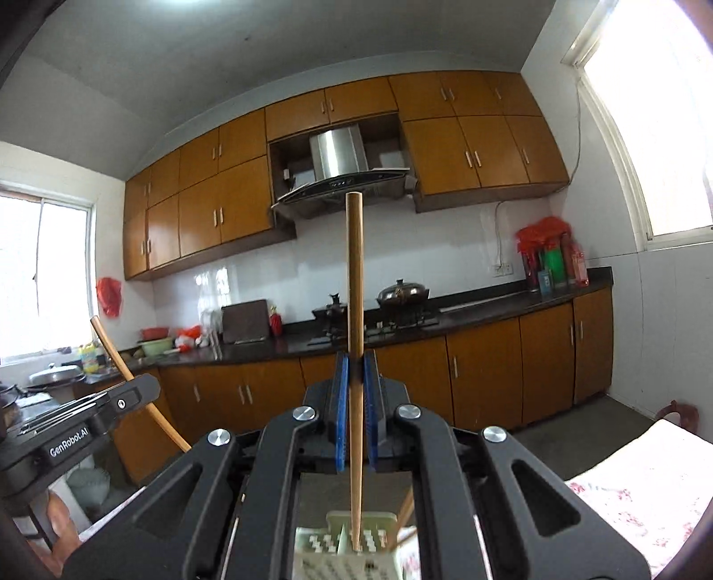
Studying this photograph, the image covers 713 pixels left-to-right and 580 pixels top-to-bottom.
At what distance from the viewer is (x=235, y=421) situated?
1.430 m

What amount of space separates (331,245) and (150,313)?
1.889m

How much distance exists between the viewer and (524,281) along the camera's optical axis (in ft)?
5.623

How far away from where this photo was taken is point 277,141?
1614 mm

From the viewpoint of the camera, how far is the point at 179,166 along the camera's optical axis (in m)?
1.713

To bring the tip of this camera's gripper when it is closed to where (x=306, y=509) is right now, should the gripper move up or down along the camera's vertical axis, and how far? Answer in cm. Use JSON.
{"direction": "down", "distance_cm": 102.6}

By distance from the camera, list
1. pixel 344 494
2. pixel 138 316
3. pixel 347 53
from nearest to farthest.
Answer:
1. pixel 344 494
2. pixel 347 53
3. pixel 138 316

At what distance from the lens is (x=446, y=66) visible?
1.468 metres

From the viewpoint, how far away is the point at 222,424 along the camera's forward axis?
1446mm

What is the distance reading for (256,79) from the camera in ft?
5.098

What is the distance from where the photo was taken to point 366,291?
6.213 feet

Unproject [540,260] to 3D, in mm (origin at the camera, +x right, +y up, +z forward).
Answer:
(1265, 202, 1575)

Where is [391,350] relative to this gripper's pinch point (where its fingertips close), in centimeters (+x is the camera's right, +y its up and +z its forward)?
(16.9, -25.8, 118.3)

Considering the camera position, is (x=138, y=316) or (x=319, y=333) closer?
(x=319, y=333)

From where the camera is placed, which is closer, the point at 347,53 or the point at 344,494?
the point at 344,494

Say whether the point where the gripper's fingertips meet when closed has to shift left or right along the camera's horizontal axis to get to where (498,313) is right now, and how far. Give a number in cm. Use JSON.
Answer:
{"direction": "right", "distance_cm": 72.1}

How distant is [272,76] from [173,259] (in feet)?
5.194

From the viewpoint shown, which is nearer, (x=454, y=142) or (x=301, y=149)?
(x=454, y=142)

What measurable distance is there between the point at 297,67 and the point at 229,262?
1.639 metres

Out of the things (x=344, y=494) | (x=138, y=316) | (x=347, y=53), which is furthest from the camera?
(x=138, y=316)

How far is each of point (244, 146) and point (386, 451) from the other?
204.0 cm

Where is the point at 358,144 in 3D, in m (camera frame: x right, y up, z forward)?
(0.013, 0.936, 1.602)

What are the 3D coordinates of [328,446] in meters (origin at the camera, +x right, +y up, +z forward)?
(-0.008, -0.044, 0.069)

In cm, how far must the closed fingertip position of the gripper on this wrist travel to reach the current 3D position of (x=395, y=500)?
130.3

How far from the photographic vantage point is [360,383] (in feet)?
0.377

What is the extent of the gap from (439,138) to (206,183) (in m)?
1.611

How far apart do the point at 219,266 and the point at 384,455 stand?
2309mm
